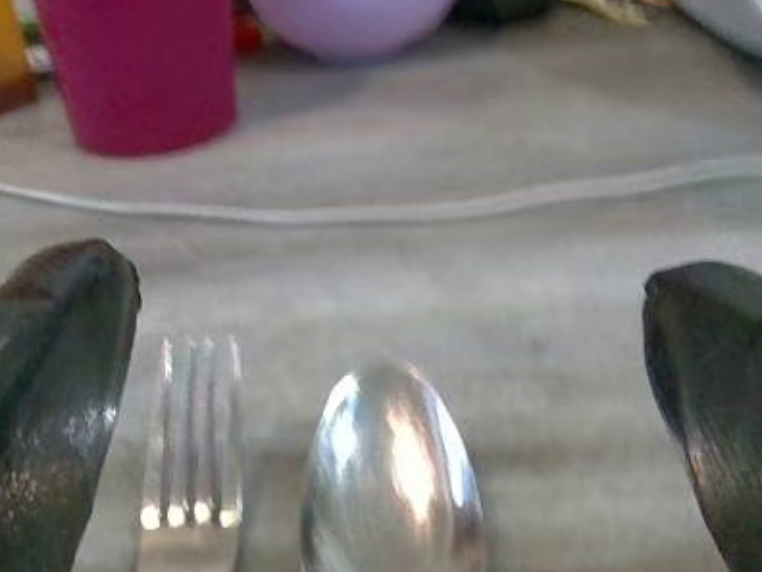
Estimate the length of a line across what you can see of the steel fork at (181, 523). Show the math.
Physical size: about 2.4 cm
Endpoints: (140, 520), (241, 529)
Apparent size = sqrt((241 - 140)^2 + (529 - 520)^2) = 101 px
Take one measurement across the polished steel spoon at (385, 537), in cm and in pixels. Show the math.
Physical size: about 4.0 cm
Endpoints: (301, 537), (485, 537)
Apparent size = 485 - 301 = 184 px
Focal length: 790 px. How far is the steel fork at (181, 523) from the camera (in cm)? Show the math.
Distance = focal length * physical size / apparent size = 790 * 2.4 / 101 = 18.8 cm
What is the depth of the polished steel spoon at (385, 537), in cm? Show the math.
Distance = focal length * physical size / apparent size = 790 * 4.0 / 184 = 17.2 cm
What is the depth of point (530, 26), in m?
0.501
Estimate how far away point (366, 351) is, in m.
0.235
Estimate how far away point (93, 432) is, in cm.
8.7
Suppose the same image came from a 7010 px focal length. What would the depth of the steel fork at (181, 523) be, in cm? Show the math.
Distance = focal length * physical size / apparent size = 7010 * 2.4 / 101 = 166.6 cm
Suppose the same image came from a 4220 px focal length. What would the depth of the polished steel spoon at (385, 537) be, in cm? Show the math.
Distance = focal length * physical size / apparent size = 4220 * 4.0 / 184 = 91.7 cm
